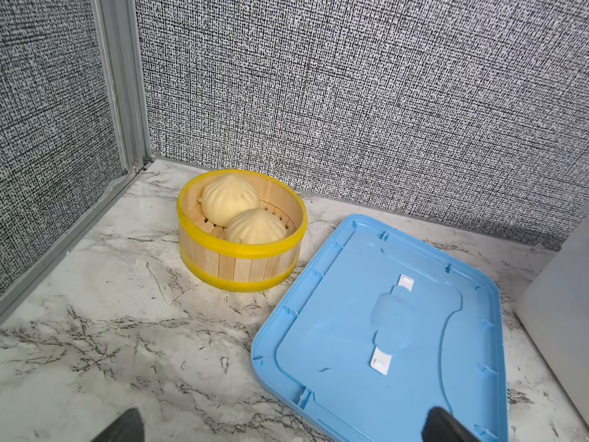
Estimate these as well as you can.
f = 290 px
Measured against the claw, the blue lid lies right.
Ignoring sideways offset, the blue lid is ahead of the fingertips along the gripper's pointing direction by 190 mm.
